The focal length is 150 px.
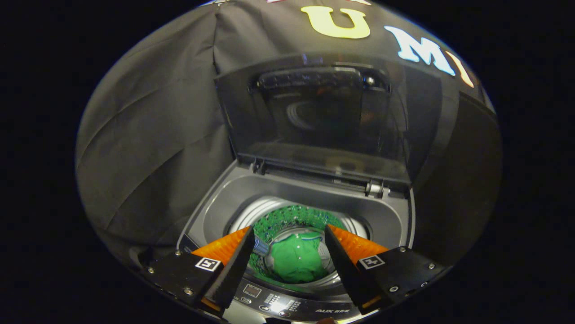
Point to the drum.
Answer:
(291, 216)

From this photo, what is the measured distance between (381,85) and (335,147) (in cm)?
13.9

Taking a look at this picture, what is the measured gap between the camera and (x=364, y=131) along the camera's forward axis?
0.645ft

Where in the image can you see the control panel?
[274, 299]

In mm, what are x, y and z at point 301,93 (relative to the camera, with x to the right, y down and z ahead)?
(13, -121, 185)

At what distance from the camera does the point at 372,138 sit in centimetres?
19.9

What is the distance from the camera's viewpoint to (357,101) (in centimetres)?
16.8

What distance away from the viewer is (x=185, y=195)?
57.0cm

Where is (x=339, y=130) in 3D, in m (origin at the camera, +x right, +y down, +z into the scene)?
(0.073, -0.065, 0.211)

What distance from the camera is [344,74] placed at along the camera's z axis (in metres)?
0.145

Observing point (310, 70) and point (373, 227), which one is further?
point (373, 227)

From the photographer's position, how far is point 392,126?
0.172 meters

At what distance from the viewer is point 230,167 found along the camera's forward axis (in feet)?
1.070

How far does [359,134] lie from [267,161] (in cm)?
18.8

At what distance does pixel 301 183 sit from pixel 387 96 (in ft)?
0.748

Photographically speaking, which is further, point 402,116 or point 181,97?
point 181,97

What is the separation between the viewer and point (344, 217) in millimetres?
262

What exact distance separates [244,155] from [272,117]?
0.420 feet

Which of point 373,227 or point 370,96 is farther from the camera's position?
point 373,227
